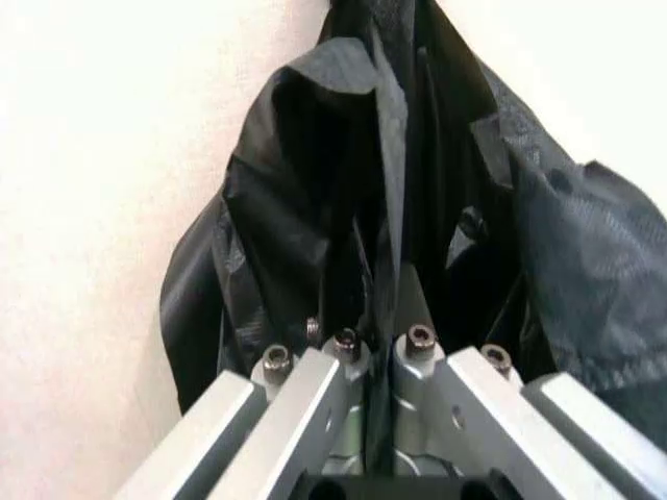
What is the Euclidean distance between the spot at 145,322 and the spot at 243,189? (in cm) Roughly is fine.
15 centimeters
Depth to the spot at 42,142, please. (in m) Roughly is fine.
0.18 meters
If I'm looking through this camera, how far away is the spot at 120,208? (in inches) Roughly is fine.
8 inches
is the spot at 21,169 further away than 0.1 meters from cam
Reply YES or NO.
YES
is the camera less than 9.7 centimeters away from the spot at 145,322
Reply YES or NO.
NO
